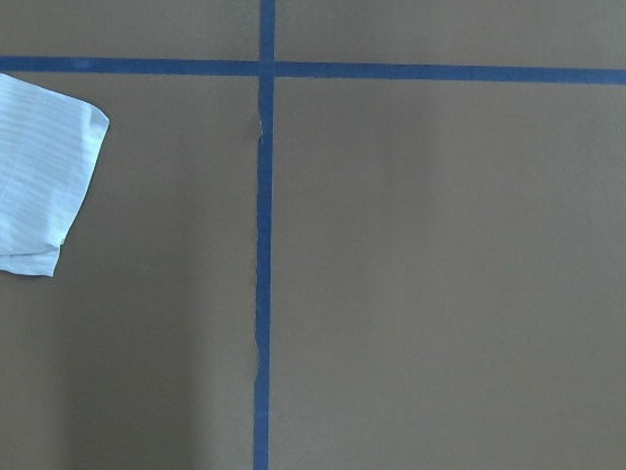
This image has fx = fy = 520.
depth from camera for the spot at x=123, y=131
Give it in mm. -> Roughly 340 mm
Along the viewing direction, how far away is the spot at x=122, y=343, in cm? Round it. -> Roughly 34 cm
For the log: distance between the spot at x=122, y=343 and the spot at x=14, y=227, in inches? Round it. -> Roughly 4 in
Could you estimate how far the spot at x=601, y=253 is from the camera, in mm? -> Roughly 360 mm
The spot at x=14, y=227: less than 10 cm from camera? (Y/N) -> N
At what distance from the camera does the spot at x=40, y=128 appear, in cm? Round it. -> Roughly 33 cm
